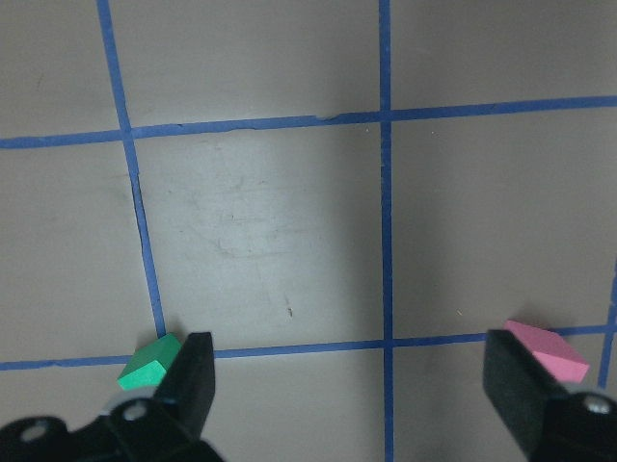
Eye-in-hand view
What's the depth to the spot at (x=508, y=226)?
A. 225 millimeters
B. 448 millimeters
B
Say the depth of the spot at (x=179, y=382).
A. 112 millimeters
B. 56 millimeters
A
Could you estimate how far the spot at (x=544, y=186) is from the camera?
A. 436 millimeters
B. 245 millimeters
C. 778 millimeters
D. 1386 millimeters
A
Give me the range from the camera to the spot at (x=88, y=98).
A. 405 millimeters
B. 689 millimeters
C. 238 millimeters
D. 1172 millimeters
A
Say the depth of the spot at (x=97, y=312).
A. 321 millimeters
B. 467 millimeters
B
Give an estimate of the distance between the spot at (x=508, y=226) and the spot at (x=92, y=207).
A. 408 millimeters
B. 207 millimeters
A
